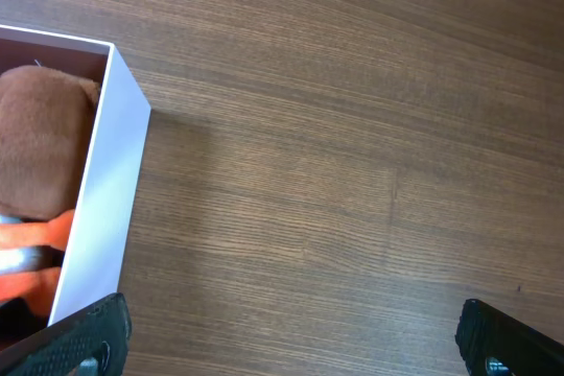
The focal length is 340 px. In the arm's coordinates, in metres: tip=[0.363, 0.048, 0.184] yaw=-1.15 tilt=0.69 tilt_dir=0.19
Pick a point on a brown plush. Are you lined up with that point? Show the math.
Brown plush: pixel (29, 124)
Where the gripper would land if it went straight down: (256, 284)
Gap right in the picture ≈ -0.143 m
Gap up in the picture ≈ 0.094 m
Picture right, in the arm's axes = (cos(yaw), sin(yaw)) = (cos(-1.15), sin(-1.15)) = (0.408, -0.913)
Picture up, in the arm's axes = (-sin(yaw), cos(yaw)) = (0.913, 0.408)
Move = gap right · picture right + gap up · picture up = -0.143 · (0.408, -0.913) + 0.094 · (0.913, 0.408) = (0.027, 0.169) m
New position = tip + move = (0.363, 0.048) + (0.027, 0.169) = (0.390, 0.217) m
Length of the move = √(0.027² + 0.169²) = 0.171 m
Lined up (within 0.02 m)? 0.171 ≥ 0.02, so no
